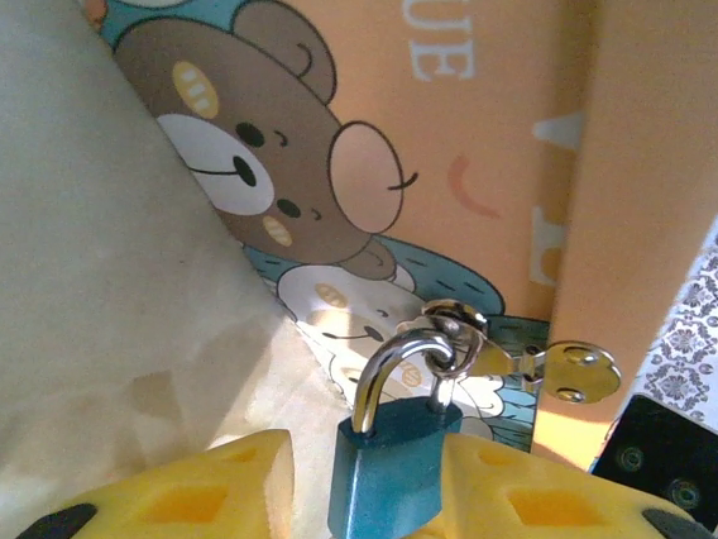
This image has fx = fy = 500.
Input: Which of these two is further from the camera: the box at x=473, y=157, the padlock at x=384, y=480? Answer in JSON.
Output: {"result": "padlock"}
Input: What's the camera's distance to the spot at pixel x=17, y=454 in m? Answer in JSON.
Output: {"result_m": 0.062}
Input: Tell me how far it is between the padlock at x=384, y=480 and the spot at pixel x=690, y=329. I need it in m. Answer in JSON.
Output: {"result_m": 0.677}
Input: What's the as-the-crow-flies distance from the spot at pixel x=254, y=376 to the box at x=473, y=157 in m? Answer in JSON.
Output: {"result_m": 0.073}
